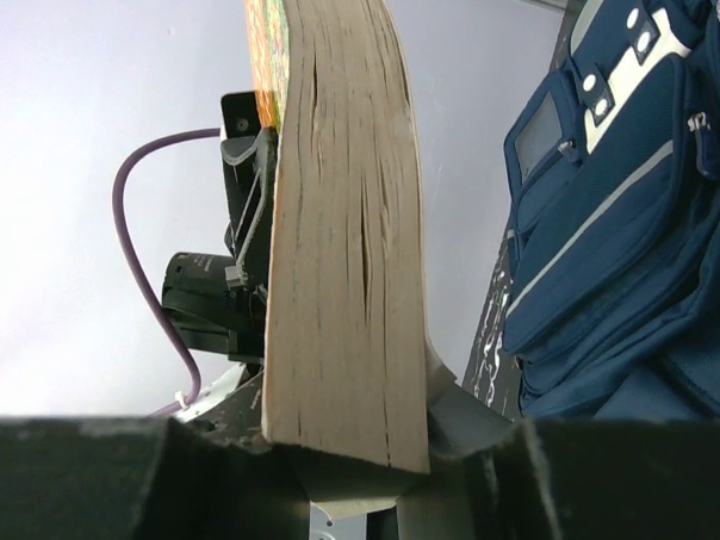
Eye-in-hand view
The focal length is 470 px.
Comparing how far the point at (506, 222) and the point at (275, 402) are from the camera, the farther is the point at (506, 222).
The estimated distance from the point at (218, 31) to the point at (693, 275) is 731 mm.
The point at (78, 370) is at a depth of 754 mm.
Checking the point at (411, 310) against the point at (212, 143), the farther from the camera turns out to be the point at (212, 143).
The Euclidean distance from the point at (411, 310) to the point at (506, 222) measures 724 mm.
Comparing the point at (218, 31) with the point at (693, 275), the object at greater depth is the point at (218, 31).
